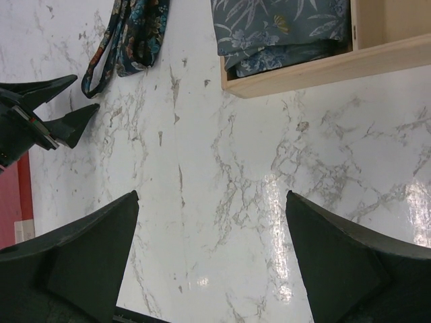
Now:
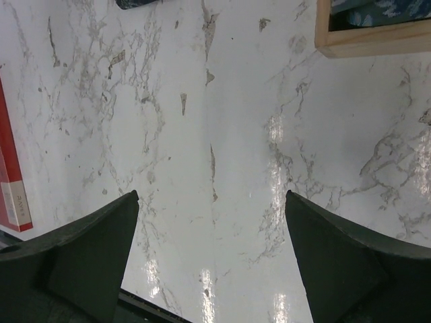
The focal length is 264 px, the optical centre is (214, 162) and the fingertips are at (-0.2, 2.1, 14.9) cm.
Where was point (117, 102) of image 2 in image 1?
[115, 143]
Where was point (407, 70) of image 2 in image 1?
[285, 101]
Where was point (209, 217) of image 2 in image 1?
[180, 220]
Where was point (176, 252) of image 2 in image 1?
[156, 257]
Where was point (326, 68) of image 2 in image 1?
[243, 105]
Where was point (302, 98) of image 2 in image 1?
[232, 125]
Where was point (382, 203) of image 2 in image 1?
[286, 187]
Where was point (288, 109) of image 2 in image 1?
[225, 133]
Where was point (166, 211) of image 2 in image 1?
[149, 222]
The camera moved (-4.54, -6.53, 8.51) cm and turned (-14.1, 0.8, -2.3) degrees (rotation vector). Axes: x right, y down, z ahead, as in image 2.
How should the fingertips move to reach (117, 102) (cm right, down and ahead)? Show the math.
Same point in image 1: (115, 143)
Lens distortion: small
Corrected for the turn = (115, 143) rotated by (14.1, -0.8, 2.3) degrees = (108, 70)
Parallax in y = 70 - 102 = -32 px
Pixels from centre = 70 - 162 = -92 px
Depth = (focal length × move down - pixels from centre × move ahead) / parallax = (264 × (-6.53) - (-92) × 8.51) / (-32) = (-1723.92 - (-782.92)) / (-32) = -941 / (-32) = 29.4 cm
Right of the camera = (x - centre x) × depth / focal length = (117 - 214) × 29.4 / 264 = -10.8 cm
Down from the camera = (y - centre y) × depth / focal length = (102 - 162) × 29.4 / 264 = -6.7 cm
From the fingertips = (right, down, depth) - fingertips = (-10.8, -6.7, 29.4) - (-0.2, 2.1, 14.9) = (-10.6, -8.8, 14.5) cm
Between the fingers? no
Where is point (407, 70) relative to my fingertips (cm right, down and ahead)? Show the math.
Same point in image 1: (285, 101)
Lens distortion: small
Corrected for the turn = (285, 101) rotated by (14.1, -0.8, 2.3) degrees = (291, 31)
Parallax in x = 291 - 407 = -116 px
Pixels from centre = 291 - 214 = 77 px
Depth = (focal length × move right - pixels from centre × move ahead) / parallax = (264 × (-4.54) - 77 × 8.51) / (-116) = (-1198.56 - 655.27) / (-116) = -1853.83 / (-116) = 16.0 cm
Right of the camera = (x - centre x) × depth / focal length = (407 - 214) × 16.0 / 264 = 11.7 cm
Down from the camera = (y - centre y) × depth / focal length = (70 - 162) × 16.0 / 264 = -5.6 cm
From the fingertips = (right, down, depth) - fingertips = (11.7, -5.6, 16.0) - (-0.2, 2.1, 14.9) = (11.9, -7.7, 1.1) cm
Between the fingers? no
